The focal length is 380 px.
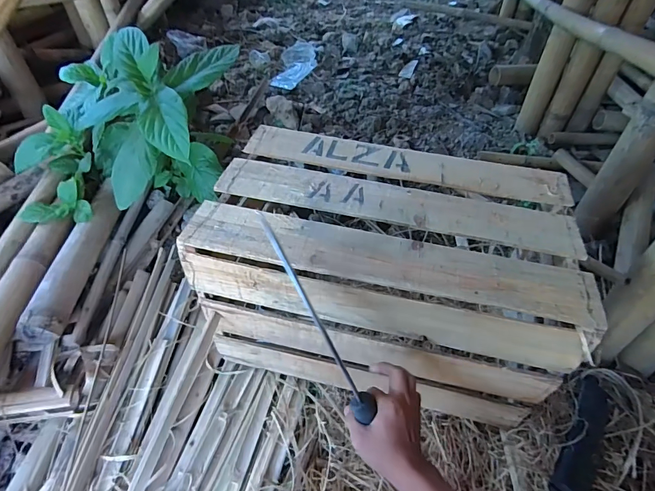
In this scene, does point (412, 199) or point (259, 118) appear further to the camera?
point (259, 118)

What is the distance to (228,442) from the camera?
0.731 m

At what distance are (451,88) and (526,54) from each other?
394 mm

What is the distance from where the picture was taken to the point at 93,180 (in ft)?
3.583

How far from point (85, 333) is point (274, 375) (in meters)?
0.405

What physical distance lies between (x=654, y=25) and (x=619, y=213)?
1423 millimetres

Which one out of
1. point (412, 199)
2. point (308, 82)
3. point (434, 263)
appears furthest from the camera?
point (308, 82)

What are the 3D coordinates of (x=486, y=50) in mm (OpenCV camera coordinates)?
(782, -958, 1884)

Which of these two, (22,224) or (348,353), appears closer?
(348,353)

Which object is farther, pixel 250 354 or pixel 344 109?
pixel 344 109

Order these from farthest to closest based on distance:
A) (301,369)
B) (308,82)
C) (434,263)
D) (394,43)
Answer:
(394,43) → (308,82) → (301,369) → (434,263)

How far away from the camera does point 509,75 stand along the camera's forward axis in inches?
63.38

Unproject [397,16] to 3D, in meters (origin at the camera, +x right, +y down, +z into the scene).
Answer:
(0.405, -1.317, 2.206)

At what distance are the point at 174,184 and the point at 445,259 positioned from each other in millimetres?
895

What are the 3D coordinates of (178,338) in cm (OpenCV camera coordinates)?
(-33.4, 21.0, 86.4)

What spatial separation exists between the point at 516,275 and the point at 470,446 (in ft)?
1.281

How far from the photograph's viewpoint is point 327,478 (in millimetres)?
686

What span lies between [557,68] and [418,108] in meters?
0.481

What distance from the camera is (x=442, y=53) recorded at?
6.049ft

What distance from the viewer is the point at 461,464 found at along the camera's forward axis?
0.706m

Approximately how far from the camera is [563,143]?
4.580ft

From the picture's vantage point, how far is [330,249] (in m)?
0.554

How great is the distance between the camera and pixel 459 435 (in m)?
0.738
